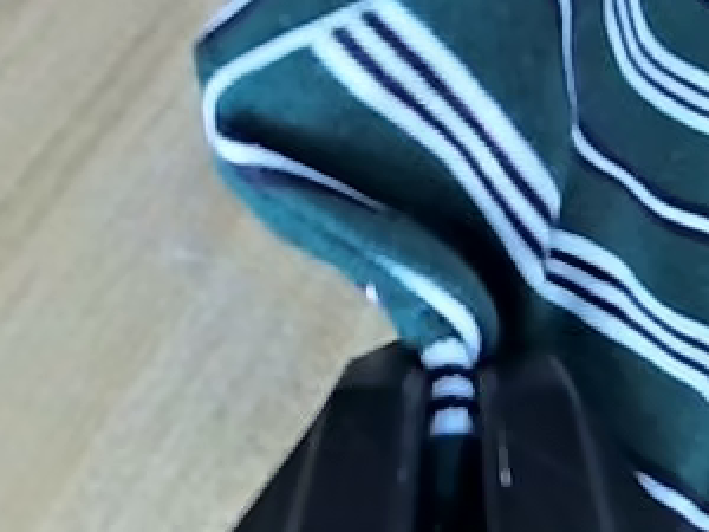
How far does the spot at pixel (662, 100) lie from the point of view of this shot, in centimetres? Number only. 11.2
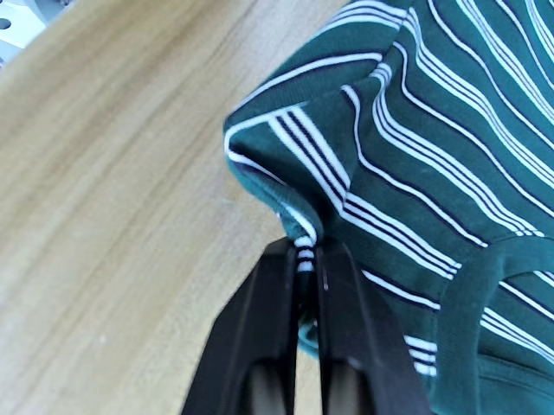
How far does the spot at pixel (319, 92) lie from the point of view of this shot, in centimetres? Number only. 9.1
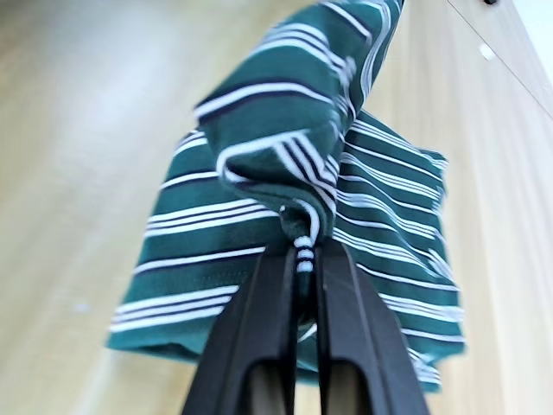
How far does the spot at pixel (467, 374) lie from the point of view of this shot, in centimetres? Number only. 22.6
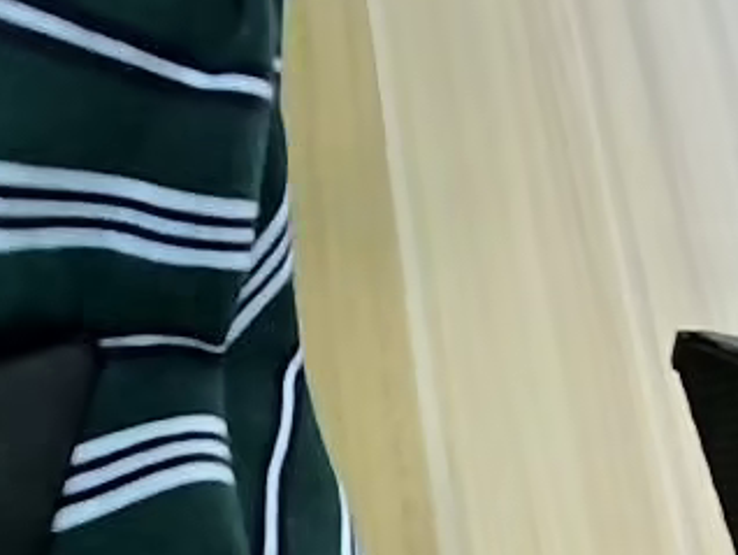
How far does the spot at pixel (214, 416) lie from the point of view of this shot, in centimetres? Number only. 10.2
